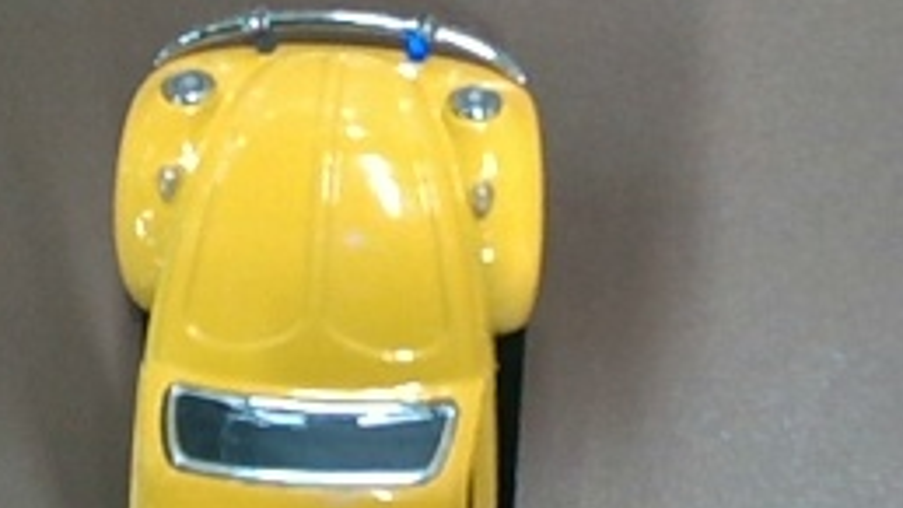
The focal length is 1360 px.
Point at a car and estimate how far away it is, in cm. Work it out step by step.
Pixel: (334, 183)
Endpoints: (131, 472), (498, 472)
Size in pixels = 498 - 131 = 367 px
Real size ≈ 3.7 cm
Distance = focal length · real size / size in pixels = 1360 · 3.7 / 367 = 13.7 cm
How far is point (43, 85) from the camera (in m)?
0.165
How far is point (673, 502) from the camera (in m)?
0.169
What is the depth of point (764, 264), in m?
0.163
